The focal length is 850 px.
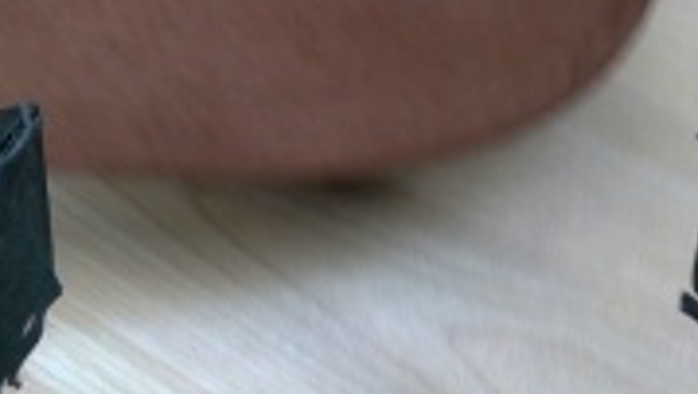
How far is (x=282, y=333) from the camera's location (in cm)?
19.1

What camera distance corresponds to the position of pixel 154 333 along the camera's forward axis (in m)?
0.192

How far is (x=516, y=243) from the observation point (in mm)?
200

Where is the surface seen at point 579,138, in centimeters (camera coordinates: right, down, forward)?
(5.6, -1.5, 20.9)

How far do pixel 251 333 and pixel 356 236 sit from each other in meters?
0.033

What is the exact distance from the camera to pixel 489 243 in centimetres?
20.0

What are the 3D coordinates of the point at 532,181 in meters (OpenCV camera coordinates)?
(0.043, -0.004, 0.205)

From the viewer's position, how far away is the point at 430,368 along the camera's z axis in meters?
0.191

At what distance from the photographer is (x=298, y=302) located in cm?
19.3

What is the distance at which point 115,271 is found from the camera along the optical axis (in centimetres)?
19.5

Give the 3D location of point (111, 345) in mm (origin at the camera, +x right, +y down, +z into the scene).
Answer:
(-53, 33, 190)

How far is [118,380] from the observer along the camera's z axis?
7.41 inches

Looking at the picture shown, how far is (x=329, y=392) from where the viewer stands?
18.8 cm
